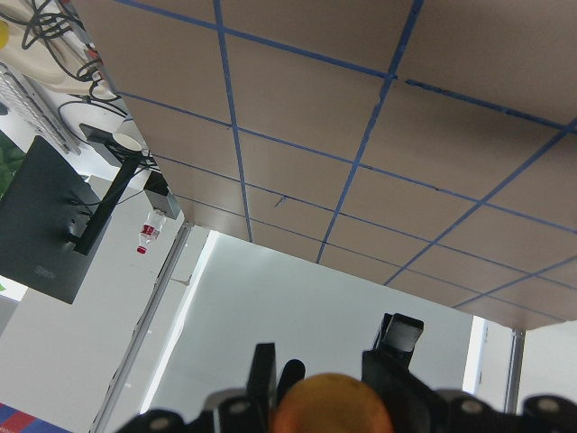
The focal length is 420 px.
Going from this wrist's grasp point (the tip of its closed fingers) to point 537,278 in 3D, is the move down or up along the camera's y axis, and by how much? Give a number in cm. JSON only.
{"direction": "down", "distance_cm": 8.9}

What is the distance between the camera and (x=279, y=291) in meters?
2.462

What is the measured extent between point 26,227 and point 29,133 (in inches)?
19.59

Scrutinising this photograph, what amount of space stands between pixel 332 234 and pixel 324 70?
2.044ft

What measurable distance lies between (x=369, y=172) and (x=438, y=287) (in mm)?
648

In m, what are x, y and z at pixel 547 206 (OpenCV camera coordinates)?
(0.438, -0.018, 0.713)

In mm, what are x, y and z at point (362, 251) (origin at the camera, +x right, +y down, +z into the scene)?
(207, 99, 1196)

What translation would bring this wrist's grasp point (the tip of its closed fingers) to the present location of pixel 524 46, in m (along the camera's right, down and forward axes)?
(0.243, -0.243, 0.294)

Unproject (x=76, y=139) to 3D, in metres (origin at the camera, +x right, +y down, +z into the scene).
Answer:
(-0.666, -0.240, 1.302)

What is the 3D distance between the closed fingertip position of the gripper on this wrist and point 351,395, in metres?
0.031

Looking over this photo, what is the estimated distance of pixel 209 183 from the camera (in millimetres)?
1089

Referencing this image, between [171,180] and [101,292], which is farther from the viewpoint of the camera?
[101,292]

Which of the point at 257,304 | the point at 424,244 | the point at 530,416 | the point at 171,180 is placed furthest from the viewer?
the point at 257,304

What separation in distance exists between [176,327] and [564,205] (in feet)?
7.116

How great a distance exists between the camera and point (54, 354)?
95.11 inches

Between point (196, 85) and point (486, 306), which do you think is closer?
point (196, 85)

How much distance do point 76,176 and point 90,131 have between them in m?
0.135

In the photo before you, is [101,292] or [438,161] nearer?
[438,161]

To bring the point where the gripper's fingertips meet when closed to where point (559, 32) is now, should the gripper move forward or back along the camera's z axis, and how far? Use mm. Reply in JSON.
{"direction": "forward", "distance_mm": 268}

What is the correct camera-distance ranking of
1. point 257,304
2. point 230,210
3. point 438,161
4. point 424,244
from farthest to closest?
1. point 257,304
2. point 230,210
3. point 424,244
4. point 438,161

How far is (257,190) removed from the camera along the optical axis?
1.036 m

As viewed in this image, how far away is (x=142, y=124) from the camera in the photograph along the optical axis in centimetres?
90.5

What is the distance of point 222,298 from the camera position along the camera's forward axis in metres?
2.465

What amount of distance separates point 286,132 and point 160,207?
0.833 m

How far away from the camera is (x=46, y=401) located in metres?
2.351

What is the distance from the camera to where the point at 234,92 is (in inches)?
27.32

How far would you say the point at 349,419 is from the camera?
0.125m
